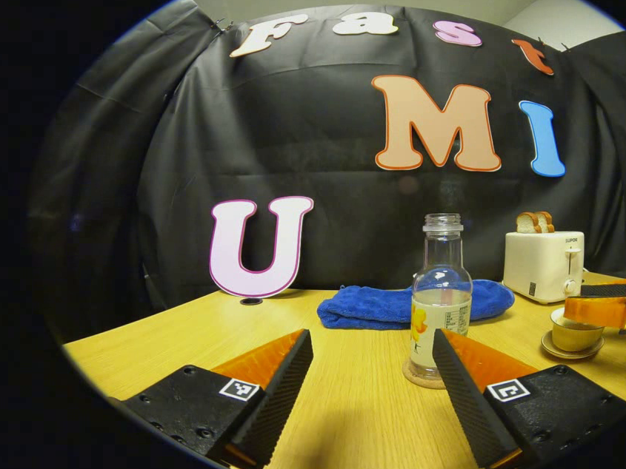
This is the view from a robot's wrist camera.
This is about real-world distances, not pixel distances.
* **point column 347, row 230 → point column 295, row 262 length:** 15 cm
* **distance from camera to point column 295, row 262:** 56 cm
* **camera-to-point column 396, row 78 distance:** 50 cm
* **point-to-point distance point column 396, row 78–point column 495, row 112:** 31 cm
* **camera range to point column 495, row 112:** 44 cm
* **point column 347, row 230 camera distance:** 58 cm
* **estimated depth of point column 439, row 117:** 49 cm
